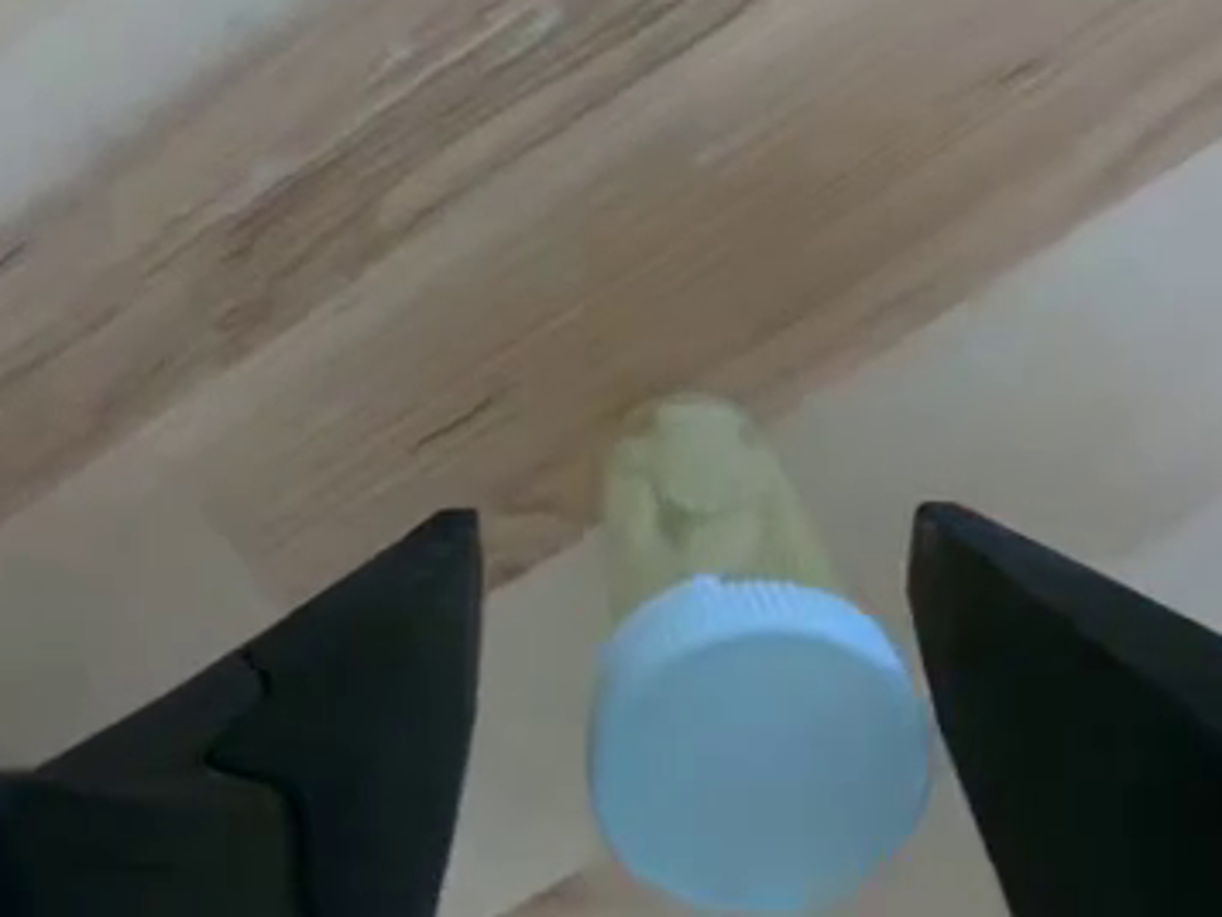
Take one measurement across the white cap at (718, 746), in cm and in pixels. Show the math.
Physical span ≈ 2.6 cm
Edge pixels: (592, 746), (928, 746)
Span in the image = 928 − 592 = 336 px
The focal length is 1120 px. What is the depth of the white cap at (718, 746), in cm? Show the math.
Depth = focal length × physical span / span in the image = 1120 × 2.6 / 336 = 8.7 cm
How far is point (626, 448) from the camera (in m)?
0.138
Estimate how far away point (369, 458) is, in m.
0.140
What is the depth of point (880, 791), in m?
0.085
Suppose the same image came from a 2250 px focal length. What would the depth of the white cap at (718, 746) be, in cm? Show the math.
Depth = focal length × physical span / span in the image = 2250 × 2.6 / 336 = 17.4 cm
